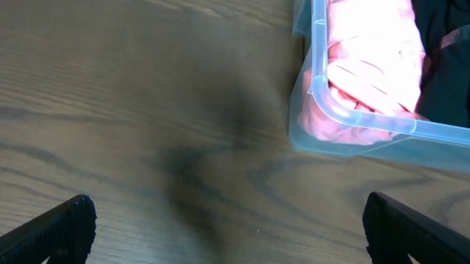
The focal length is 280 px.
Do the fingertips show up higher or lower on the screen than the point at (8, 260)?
higher
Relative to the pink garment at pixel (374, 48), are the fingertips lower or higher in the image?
lower
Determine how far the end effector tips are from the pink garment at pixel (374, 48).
0.218 m
